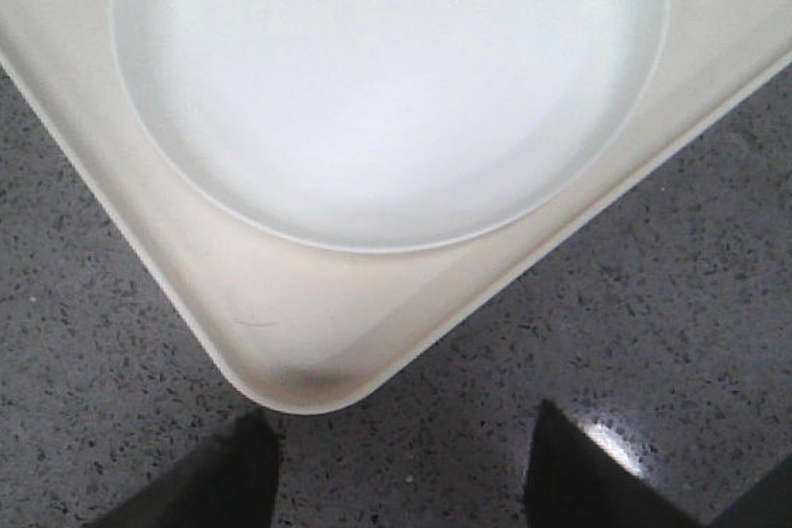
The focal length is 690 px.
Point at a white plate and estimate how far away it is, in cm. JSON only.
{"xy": [368, 126], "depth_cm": 24.2}
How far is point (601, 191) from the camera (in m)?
0.23
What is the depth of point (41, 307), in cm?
24.2
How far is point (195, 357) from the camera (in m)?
0.23
